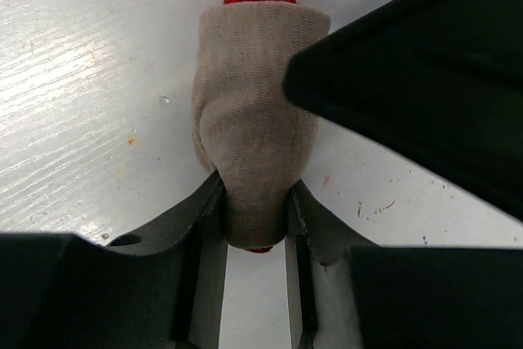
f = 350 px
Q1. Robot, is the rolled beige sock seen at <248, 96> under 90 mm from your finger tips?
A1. Yes

